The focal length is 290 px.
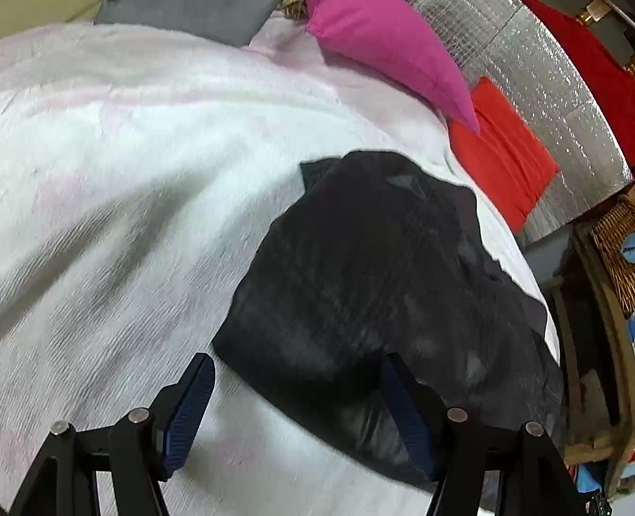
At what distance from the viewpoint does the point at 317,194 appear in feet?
0.469

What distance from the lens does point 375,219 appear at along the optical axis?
15.5 centimetres

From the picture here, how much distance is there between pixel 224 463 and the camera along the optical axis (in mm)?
110

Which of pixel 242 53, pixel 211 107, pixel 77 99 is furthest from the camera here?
pixel 242 53

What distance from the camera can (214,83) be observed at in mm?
242

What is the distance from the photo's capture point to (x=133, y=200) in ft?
0.456

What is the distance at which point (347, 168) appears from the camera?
0.566ft

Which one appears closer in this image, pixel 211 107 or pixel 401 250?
pixel 401 250

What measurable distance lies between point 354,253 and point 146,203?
0.387ft

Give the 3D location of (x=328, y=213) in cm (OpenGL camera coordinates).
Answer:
(0.5, 2.1, -13.8)

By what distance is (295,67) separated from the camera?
416 millimetres

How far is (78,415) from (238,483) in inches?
3.35

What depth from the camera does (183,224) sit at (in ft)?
0.500

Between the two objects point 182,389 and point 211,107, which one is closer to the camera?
point 182,389

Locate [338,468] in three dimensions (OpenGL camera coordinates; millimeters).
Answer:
(15, -121, -136)

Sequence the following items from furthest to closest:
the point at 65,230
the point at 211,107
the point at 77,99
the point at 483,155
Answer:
the point at 483,155 → the point at 211,107 → the point at 77,99 → the point at 65,230

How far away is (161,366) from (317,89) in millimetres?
403

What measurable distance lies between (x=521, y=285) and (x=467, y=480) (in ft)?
2.064

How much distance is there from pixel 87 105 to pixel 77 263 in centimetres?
14.3

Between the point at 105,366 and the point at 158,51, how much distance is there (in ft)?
1.126

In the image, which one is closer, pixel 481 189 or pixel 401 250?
pixel 401 250

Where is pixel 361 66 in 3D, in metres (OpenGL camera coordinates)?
(0.085, 0.346, -0.438)

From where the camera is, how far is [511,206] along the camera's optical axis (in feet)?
2.336
